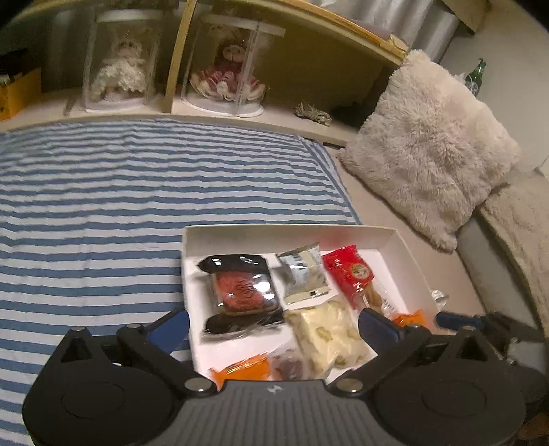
**Tell me whether the fluffy cream pillow at 429,165 is closer to the camera than the striped blue quilt at 137,192.**
No

**Point 167,184 is how far from the camera? Report lengths in centimetres. A rough figure will do. Say it as you would aloud.**
Thirty-three centimetres

**Seen from the camera, which is farther off, point 472,297 or point 373,369?**
Point 472,297

**What's the distance from my viewpoint to point 292,213? Report lengths in centimetres. A rough figure will do. Say it as you would aloud.**
Thirty-eight centimetres

**camera to point 283,205 distance pls
Report lengths in centimetres. A rough figure will do. Say it as you would aloud.**
Thirty-eight centimetres

**What's the z-distance of point 268,166 from the camera? Report lengths in centimetres. A rough figure will do. Say it as you would aloud.**
Forty-two centimetres

**Distance of point 165,61 from the lens? Report lengths in centimetres. A rough figure will do. Say it as you would aloud.**
Thirty-nine centimetres

